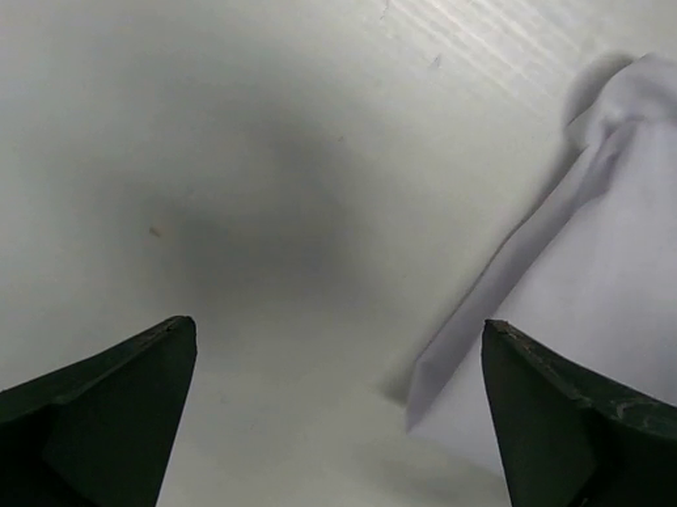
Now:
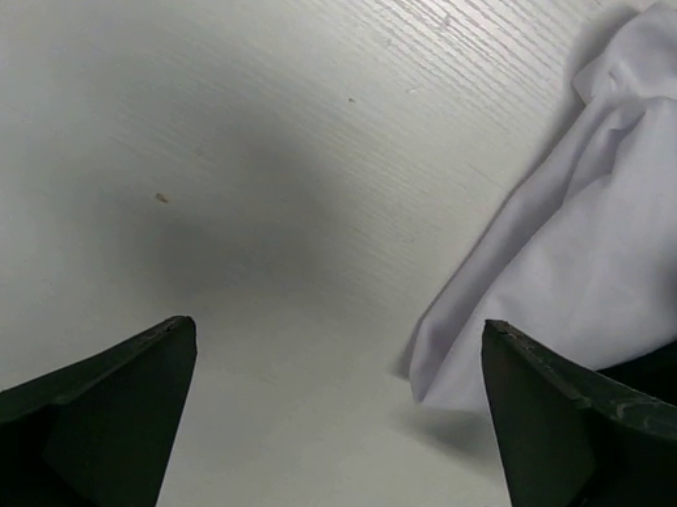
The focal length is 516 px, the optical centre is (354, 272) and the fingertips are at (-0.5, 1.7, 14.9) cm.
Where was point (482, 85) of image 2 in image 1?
[477, 125]
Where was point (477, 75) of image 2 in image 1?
[471, 114]
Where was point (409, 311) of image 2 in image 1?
[412, 336]
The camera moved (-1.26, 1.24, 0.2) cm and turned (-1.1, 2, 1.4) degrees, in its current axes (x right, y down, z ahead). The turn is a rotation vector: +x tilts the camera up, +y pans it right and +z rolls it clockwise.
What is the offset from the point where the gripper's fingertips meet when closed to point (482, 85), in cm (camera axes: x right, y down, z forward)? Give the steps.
Same point in image 1: (477, 125)
Lens distortion: small
With the camera's turn undone = (477, 125) rotated by (1.1, -2, -1.4) degrees = (455, 113)
Shift in y = 113 - 85 = 28 px
Pixels from centre = 113 - 272 = -159 px
Depth = (focal length · move down - pixels from centre · move ahead) / shift = (516 · 1.24 - (-159) · 0.2) / 28 = (639.84 - (-31.8)) / 28 = 671.64 / 28 = 24.0 cm
Right of the camera = (x - centre x) · depth / focal length = (482 - 354) · 24.0 / 516 = 6.0 cm
Down from the camera = (y - centre y) · depth / focal length = (85 - 272) · 24.0 / 516 = -8.7 cm
Offset = (right, down, depth) - fingertips = (6.0, -8.7, 24.0) - (-0.5, 1.7, 14.9) = (6.5, -10.4, 9.1) cm
Would closing now pinch that exact spot? no
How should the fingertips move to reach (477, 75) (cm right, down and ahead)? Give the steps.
Same point in image 1: (471, 114)
Lens distortion: small
With the camera's turn undone = (471, 114) rotated by (1.1, -2, -1.4) degrees = (449, 102)
Shift in x = 449 - 477 = -28 px
Pixels from centre = 449 - 354 = 95 px
Depth = (focal length · move right - pixels from centre · move ahead) / shift = (516 · (-1.26) - 95 · 0.2) / (-28) = (-650.16 - 19) / (-28) = -669.16 / (-28) = 23.9 cm
Right of the camera = (x - centre x) · depth / focal length = (477 - 354) · 23.9 / 516 = 5.7 cm
Down from the camera = (y - centre y) · depth / focal length = (75 - 272) · 23.9 / 516 = -9.1 cm
Offset = (right, down, depth) - fingertips = (5.7, -9.1, 23.9) - (-0.5, 1.7, 14.9) = (6.2, -10.8, 9.0) cm
Would closing now pinch that exact spot? no
